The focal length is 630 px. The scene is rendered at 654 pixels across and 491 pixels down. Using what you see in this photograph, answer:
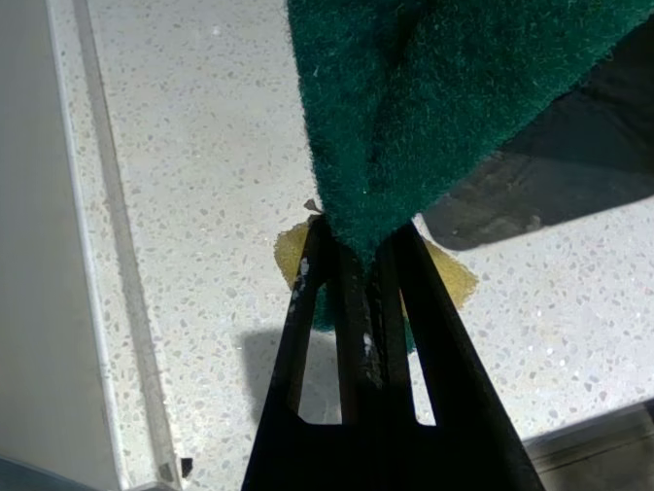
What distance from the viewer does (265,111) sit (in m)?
0.371

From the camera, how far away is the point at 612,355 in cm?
31.3

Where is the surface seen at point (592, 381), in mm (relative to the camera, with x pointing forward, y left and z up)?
(308, -128, -66)

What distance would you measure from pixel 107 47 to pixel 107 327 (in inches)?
7.57

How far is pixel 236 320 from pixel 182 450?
6.8 centimetres

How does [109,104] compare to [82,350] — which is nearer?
[82,350]

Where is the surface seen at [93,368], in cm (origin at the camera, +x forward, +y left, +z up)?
(27.7, 10.5, -5.5)

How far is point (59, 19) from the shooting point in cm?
40.1

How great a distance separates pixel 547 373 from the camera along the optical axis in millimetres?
308

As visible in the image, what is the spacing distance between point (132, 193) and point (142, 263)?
0.042 meters

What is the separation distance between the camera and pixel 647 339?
31.7 centimetres

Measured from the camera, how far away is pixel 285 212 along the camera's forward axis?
0.344m

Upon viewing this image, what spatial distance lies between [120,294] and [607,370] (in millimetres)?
240

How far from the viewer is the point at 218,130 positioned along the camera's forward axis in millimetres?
365

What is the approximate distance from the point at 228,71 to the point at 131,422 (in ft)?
0.707

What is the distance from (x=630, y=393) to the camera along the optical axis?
30.5cm

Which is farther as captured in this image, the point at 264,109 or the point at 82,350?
the point at 264,109

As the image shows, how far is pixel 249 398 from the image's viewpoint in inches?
11.84

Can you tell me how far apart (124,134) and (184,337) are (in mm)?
128

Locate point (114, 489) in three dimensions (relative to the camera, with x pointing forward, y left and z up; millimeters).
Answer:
(255, 88, -101)
